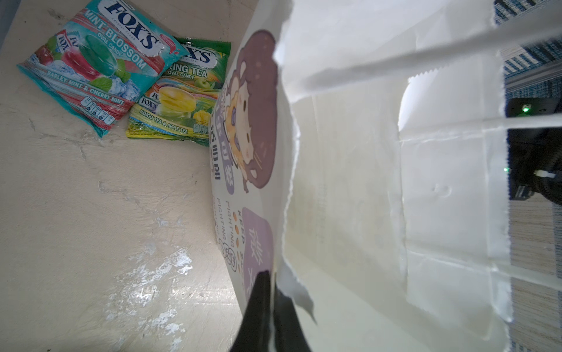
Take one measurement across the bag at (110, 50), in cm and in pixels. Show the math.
Real span: about 15.5 cm
Edge pixels: (59, 102), (144, 17)
Apparent span = sqrt((144 - 59)^2 + (102 - 17)^2) = 120 px
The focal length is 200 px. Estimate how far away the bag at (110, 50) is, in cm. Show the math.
Distance = focal length * real span / apparent span = 200 * 15.5 / 120 = 25.8 cm
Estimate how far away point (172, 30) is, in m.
0.323
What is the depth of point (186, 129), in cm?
29.4
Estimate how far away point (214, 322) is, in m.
0.302
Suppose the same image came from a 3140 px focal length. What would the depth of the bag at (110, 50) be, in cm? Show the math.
Distance = focal length * real span / apparent span = 3140 * 15.5 / 120 = 405.6 cm
